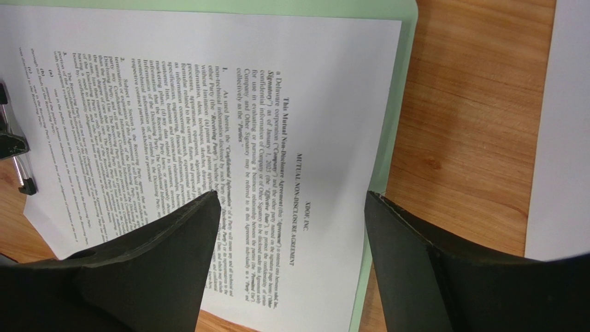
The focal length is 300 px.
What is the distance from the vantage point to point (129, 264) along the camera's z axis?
7.0 cm

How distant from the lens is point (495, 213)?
15.7 centimetres

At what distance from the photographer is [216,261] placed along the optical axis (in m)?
0.233

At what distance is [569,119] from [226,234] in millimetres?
207

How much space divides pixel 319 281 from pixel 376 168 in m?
0.094

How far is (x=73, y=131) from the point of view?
23.2cm

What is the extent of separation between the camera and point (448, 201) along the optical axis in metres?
0.162

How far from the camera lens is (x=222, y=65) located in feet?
0.569

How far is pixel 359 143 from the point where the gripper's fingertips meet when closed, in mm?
51

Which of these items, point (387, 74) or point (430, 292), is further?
point (387, 74)

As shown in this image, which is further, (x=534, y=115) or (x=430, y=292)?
(x=534, y=115)

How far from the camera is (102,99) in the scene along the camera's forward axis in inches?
8.29

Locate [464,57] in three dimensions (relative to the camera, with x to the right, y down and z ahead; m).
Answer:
(0.080, -0.050, 0.136)

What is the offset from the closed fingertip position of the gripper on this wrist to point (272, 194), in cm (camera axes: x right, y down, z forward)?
(-1.2, 0.2, 4.6)

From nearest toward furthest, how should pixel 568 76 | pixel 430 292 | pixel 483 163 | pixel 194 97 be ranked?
1. pixel 430 292
2. pixel 568 76
3. pixel 483 163
4. pixel 194 97

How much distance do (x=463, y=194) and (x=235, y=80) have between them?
142 millimetres

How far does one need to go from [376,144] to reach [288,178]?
2.27 inches

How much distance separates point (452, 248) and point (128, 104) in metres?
0.211

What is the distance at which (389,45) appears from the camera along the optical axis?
14.4 cm

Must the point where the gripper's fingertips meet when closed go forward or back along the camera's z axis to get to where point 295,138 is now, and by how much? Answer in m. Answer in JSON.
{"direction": "forward", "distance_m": 0.027}

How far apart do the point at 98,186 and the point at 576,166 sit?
31.4cm

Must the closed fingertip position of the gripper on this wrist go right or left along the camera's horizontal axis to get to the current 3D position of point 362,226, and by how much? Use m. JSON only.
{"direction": "right", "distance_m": 0.045}

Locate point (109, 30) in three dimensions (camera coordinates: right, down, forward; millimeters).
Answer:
(-117, -87, 189)

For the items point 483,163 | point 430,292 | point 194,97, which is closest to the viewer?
point 430,292

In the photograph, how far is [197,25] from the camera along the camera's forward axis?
0.170 metres

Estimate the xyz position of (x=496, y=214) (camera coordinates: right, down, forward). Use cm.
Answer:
(10.9, 2.6, 15.7)

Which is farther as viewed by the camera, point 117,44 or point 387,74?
point 117,44
